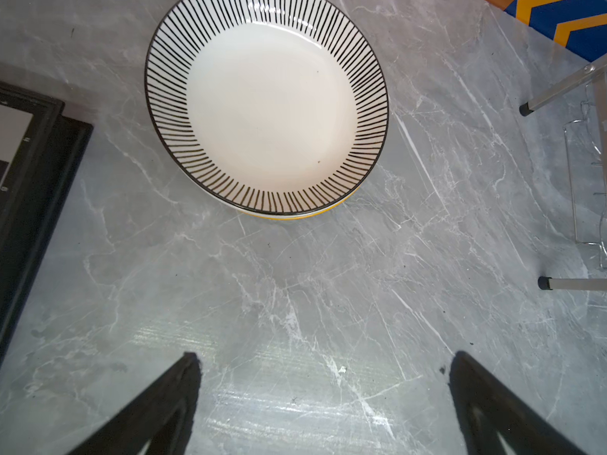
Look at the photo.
What's the horizontal offset of the finely striped plate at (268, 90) from the tool tip in this view?

6.2 cm left

How far does the arm still need to advance before the fingertips are even with the finely striped plate?

about 23.4 cm

up or down, end-effector frame, gripper line to the finely striped plate, how far

7.9 cm up

